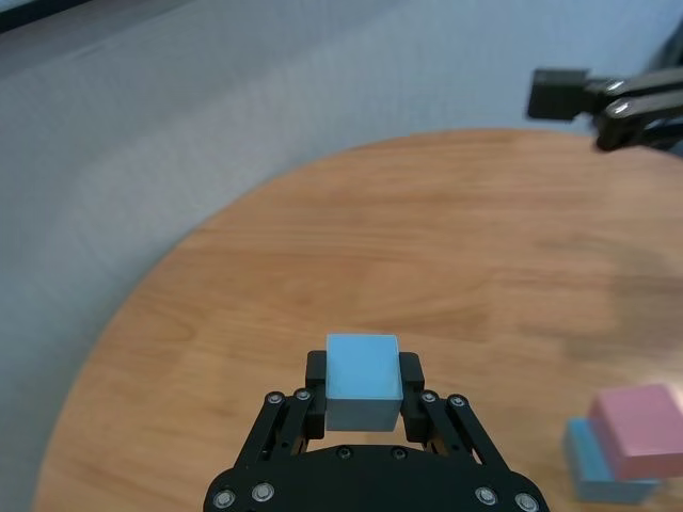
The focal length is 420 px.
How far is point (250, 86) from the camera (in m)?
0.480
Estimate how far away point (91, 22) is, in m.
0.361
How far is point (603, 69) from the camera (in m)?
1.098
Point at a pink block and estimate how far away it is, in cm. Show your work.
Location: (636, 421)
Edges: (635, 388), (637, 478)
Apparent size = sqrt((637 - 635)**2 + (478 - 388)**2) = 90 px
Actual size ~ 3.8 cm
Distance = focal length * actual size / apparent size = 420 * 3.8 / 90 = 17.7 cm
